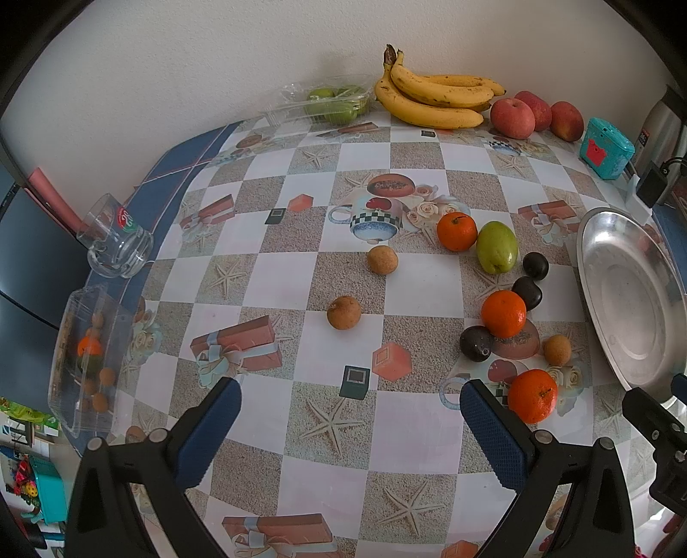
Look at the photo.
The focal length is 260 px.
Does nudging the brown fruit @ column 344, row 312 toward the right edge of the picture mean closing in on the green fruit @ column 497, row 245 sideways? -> yes
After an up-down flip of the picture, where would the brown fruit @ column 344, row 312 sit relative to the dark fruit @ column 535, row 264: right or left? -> left
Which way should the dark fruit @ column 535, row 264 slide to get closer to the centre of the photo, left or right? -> left
